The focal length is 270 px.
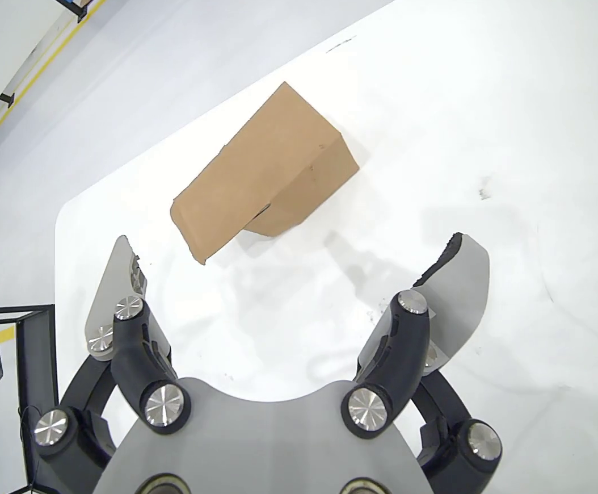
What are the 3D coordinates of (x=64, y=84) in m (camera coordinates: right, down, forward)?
(-1.899, -1.296, 1.874)

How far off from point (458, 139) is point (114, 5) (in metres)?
2.784

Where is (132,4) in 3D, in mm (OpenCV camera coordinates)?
(-1210, -1748, 1652)

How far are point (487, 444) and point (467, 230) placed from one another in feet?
0.668

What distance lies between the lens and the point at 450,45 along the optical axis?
0.817 feet

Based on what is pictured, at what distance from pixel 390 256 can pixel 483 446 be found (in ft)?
0.658

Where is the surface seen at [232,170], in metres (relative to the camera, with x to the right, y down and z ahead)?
(-0.065, -0.070, 0.242)

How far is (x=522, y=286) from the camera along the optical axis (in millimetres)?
221

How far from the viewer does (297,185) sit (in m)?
0.231

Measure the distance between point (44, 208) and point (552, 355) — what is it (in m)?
2.383

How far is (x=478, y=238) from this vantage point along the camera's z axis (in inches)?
9.26

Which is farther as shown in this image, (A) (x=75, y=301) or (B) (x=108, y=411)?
(A) (x=75, y=301)

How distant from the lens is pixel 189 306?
13.91 inches

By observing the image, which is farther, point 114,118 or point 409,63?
point 114,118

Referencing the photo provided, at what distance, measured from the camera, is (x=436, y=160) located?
9.88 inches

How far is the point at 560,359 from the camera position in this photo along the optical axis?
0.209 meters

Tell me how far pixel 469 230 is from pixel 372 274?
9.2 cm

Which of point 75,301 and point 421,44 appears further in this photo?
point 75,301

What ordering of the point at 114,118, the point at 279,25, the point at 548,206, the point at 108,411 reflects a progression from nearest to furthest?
the point at 548,206
the point at 108,411
the point at 279,25
the point at 114,118

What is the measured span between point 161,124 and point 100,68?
1.034 meters

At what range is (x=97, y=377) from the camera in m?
0.074

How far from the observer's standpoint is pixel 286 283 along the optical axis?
30.3 cm

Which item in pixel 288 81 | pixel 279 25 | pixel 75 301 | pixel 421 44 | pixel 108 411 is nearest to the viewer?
pixel 421 44
